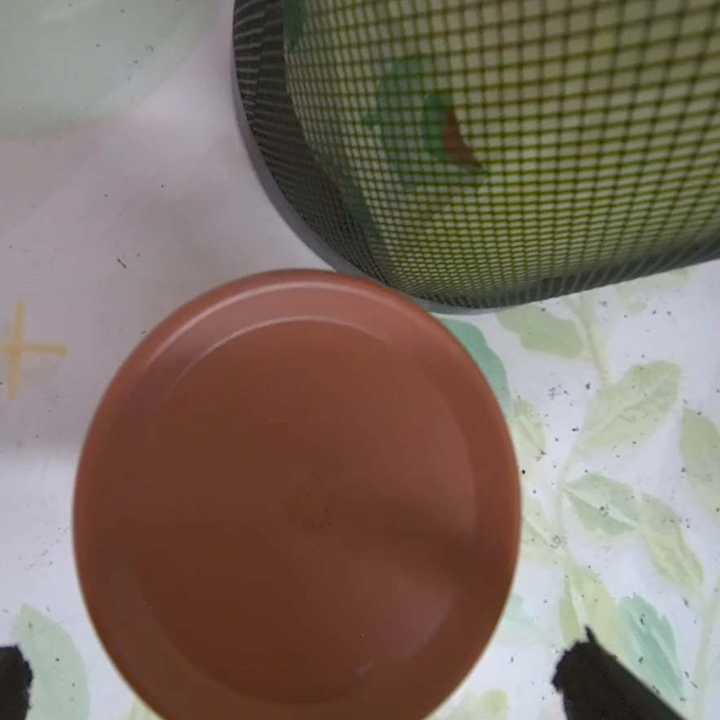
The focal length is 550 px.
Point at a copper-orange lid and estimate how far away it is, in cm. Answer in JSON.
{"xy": [300, 481], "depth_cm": 9.5}
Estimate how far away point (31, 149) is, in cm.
20.3
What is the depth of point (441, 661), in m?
0.096
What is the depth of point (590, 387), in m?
0.237
